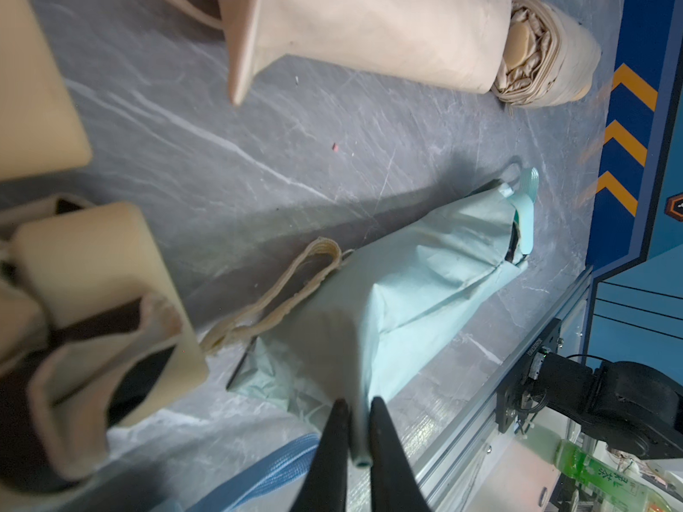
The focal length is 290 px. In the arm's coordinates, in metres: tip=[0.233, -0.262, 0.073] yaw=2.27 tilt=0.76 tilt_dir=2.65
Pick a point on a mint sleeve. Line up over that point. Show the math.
Mint sleeve: pixel (404, 301)
Going straight down, the gripper lands at: (332, 388)
Offset right in the image ≈ 0.038 m
Offset up in the image ≈ 0.023 m
Image right, in the arm's axes = (cos(yaw), sin(yaw)) = (cos(2.27), sin(2.27)) = (-0.644, 0.765)
Image up, in the arm's axes = (-sin(yaw), cos(yaw)) = (-0.765, -0.644)
Move = offset right × image right + offset up × image up = 0.038 × (-0.644, 0.765) + 0.023 × (-0.765, -0.644) = (-0.042, 0.014) m
Goal = tip + move = (0.233, -0.262) + (-0.042, 0.014) = (0.191, -0.248) m
Distance to move = √((-0.042)² + 0.014²) = 0.044 m
Lined up to begin with (within 0.02 m)? 0.044 ≥ 0.02, so no
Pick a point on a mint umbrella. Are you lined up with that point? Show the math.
Mint umbrella: pixel (525, 212)
Going straight down, the gripper lands at: (332, 388)
Offset right in the image ≈ 0.169 m
Offset up in the image ≈ 0.051 m
Image right, in the arm's axes = (cos(yaw), sin(yaw)) = (cos(2.27), sin(2.27)) = (-0.644, 0.765)
Image up, in the arm's axes = (-sin(yaw), cos(yaw)) = (-0.765, -0.644)
Move = offset right × image right + offset up × image up = 0.169 × (-0.644, 0.765) + 0.051 × (-0.765, -0.644) = (-0.148, 0.096) m
Goal = tip + move = (0.233, -0.262) + (-0.148, 0.096) = (0.085, -0.166) m
Distance to move = √((-0.148)² + 0.096²) = 0.176 m
Lined up (within 0.02 m)? 0.176 ≥ 0.02, so no
